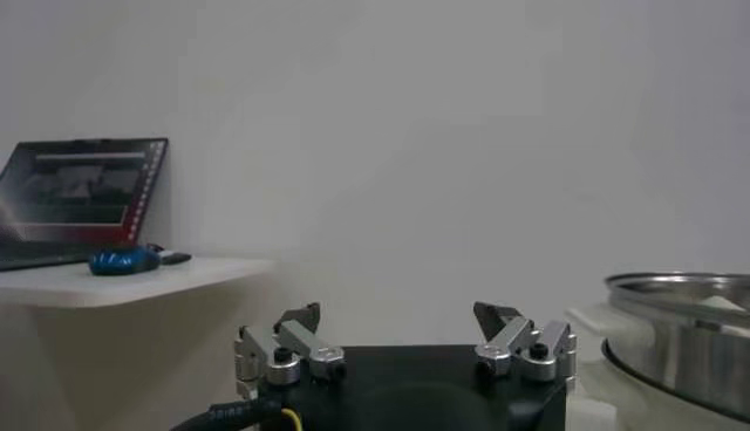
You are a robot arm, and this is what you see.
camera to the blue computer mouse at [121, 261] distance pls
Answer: About 45 cm.
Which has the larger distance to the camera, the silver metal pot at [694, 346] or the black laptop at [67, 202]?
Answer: Looks like the black laptop.
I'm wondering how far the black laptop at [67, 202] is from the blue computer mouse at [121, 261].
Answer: Close to 43 cm.
